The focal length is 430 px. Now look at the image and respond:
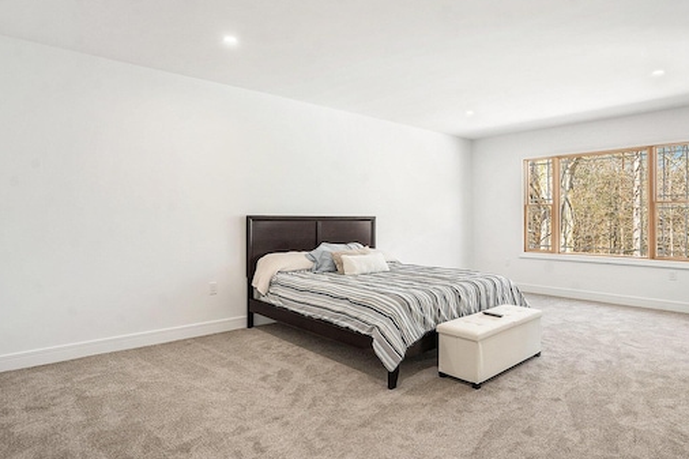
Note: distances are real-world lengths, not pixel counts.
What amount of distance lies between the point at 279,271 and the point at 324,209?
51.1 inches

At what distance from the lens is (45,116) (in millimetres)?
3636

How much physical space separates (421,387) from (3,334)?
3233 millimetres

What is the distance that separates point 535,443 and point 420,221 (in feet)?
15.4

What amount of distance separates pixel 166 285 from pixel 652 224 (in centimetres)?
603

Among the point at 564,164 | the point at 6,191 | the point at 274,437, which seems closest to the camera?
the point at 274,437

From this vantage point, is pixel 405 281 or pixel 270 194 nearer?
pixel 405 281

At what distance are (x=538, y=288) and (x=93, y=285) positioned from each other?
19.7 feet

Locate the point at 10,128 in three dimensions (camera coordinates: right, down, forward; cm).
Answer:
(-263, -80, 349)

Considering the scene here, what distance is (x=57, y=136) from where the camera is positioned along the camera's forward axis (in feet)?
12.1

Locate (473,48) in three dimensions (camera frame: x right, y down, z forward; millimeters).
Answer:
(1075, -1511, 3541)

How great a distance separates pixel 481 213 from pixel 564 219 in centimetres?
138

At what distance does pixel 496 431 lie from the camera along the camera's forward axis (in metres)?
2.44

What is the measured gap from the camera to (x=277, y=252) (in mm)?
5008

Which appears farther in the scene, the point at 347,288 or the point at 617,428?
the point at 347,288

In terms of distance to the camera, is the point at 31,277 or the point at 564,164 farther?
the point at 564,164

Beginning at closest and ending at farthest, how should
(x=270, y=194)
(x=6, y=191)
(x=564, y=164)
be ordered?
(x=6, y=191) → (x=270, y=194) → (x=564, y=164)

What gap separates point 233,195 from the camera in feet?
15.6

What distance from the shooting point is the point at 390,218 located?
6.39 m

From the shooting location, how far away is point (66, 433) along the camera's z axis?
2.49 metres

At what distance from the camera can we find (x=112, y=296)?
3990mm

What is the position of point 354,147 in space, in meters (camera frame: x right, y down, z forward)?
(0.15, -1.12, 5.90)

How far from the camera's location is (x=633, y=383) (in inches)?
122
